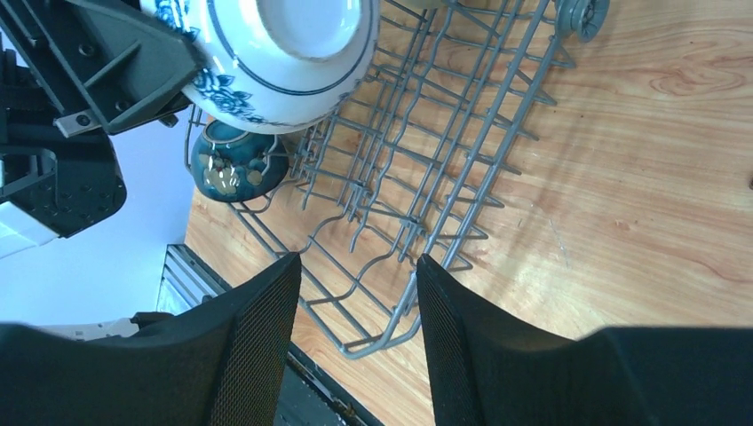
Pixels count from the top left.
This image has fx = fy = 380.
The arm's lateral step to align the jaws with the blue bowl @ column 231, row 150 is 0.16 metres to the left.
Taken left-right from the claw, the rose-patterned bowl @ column 289, row 49 is located 0.03 metres to the left.
The camera is separated from the blue bowl @ column 231, row 150 by 0.44 metres.
